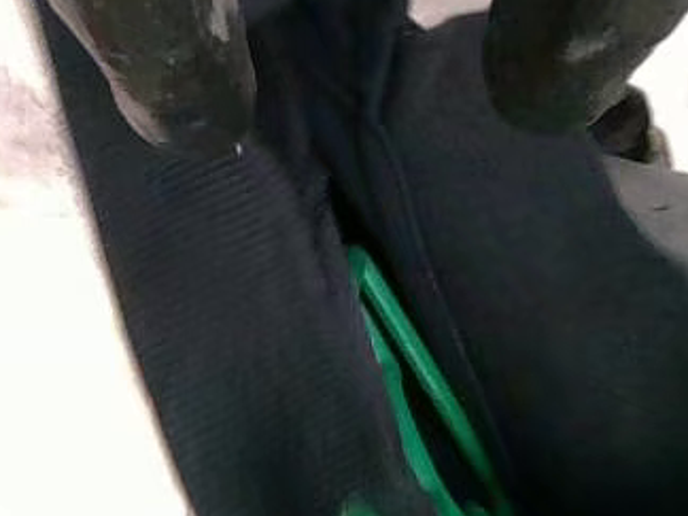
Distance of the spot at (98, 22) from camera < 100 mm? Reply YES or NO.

YES.

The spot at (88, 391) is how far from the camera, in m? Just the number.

0.931

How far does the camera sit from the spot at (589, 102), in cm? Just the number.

9.2

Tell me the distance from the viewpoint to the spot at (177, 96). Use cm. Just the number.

8.2

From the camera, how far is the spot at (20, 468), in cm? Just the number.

97.5

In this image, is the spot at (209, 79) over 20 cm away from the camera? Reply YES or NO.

NO.

